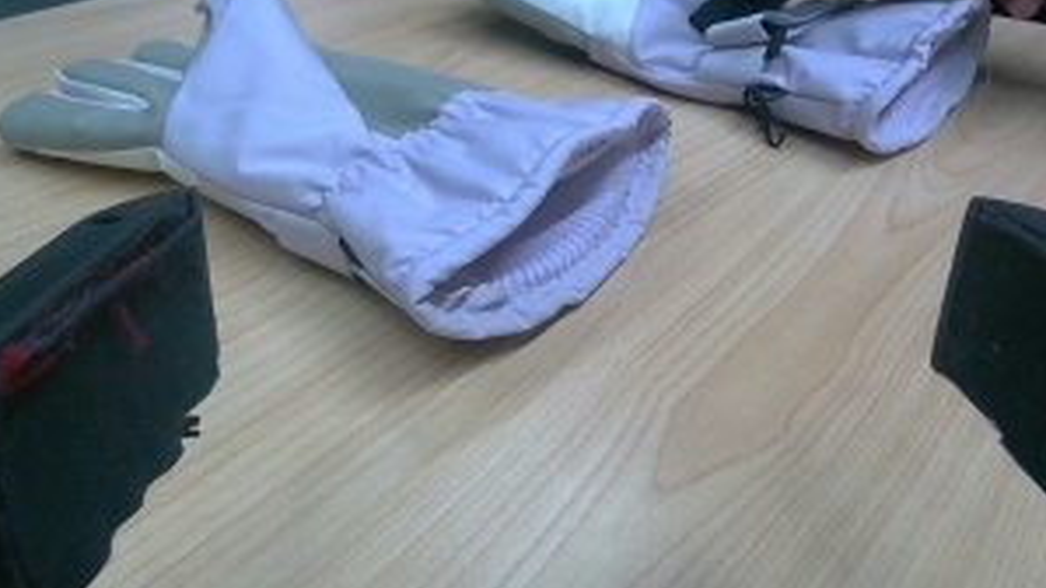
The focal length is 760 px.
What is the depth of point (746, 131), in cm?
29.5
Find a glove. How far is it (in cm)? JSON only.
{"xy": [855, 68], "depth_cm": 27.6}
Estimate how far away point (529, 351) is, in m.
0.192
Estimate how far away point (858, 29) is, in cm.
28.8
